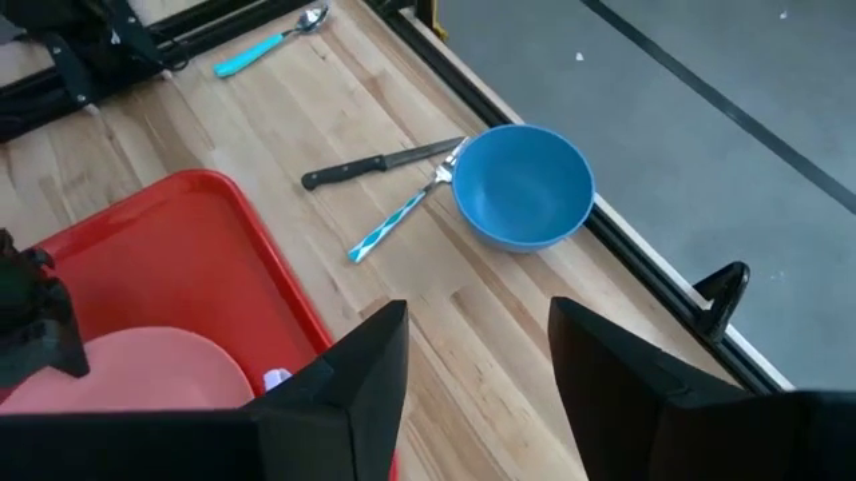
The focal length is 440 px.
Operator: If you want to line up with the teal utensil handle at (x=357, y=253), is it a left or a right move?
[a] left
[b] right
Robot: a
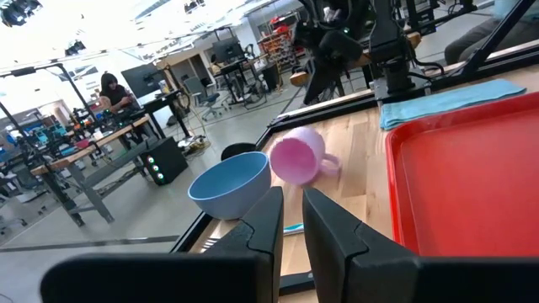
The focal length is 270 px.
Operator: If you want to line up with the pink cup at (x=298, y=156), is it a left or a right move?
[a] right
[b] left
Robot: a
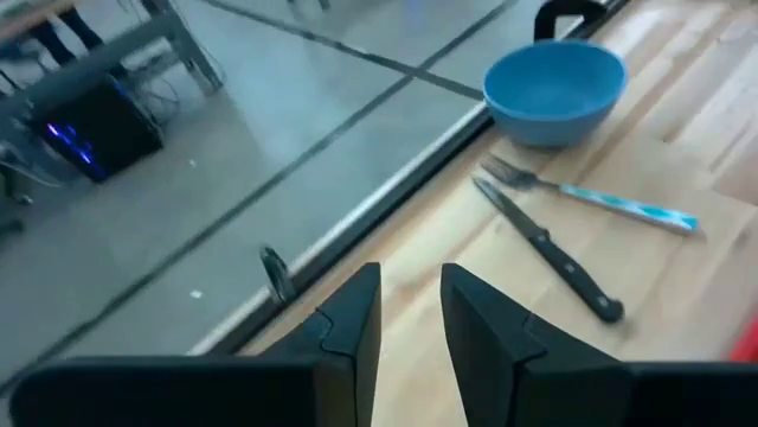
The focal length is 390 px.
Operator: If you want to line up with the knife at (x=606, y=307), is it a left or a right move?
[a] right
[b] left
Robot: a
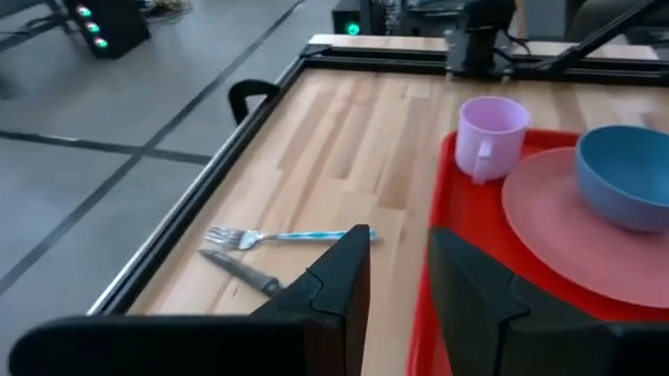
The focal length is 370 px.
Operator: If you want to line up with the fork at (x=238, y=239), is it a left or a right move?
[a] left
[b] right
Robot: a
